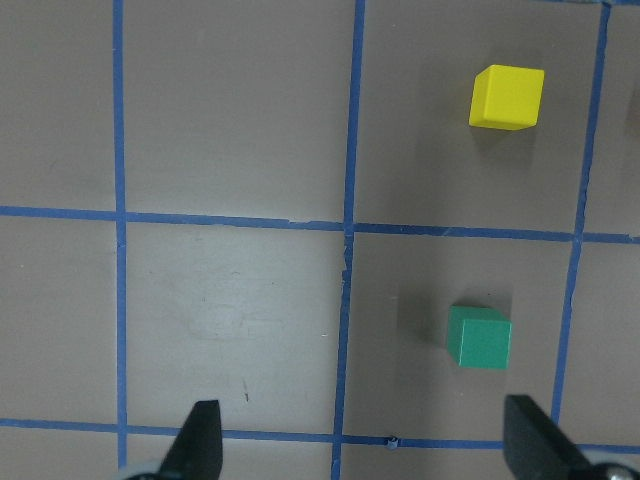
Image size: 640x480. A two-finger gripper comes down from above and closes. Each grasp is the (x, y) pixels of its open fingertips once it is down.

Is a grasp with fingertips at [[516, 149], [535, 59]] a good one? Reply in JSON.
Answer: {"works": true}

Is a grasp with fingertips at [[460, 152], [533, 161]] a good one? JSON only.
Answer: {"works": false, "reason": "misses"}

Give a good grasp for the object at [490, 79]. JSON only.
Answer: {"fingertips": [[460, 98], [542, 102]]}

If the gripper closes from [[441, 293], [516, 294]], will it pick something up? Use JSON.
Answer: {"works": false, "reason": "misses"}

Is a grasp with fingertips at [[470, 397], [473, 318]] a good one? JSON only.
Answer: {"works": false, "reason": "finger_hits_object"}

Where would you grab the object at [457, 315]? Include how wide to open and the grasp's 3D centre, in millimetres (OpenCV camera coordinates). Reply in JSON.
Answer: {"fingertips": [[450, 366], [505, 304]], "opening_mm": 87, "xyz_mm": [161, 102, 487]}

